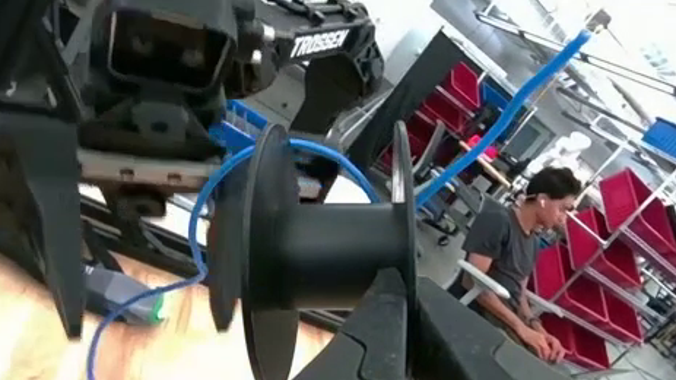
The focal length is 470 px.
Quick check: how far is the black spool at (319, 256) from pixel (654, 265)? The black spool at (319, 256) and pixel (654, 265) sit about 372 centimeters from each other.
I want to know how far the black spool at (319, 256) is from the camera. The distance between the lens and the black spool at (319, 256) is 13 centimeters.
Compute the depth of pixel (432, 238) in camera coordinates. Pixel (432, 238) lies at roughly 458 centimeters from the camera.
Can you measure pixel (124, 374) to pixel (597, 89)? Taking depth into account, pixel (124, 374) and pixel (597, 89) are 560 centimeters apart.
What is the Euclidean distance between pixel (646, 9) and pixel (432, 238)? Pixel (646, 9) and pixel (432, 238) are 291 centimeters apart.
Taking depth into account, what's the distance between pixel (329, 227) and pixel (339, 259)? The segment joining pixel (329, 227) and pixel (339, 259) has a length of 1 centimeter.
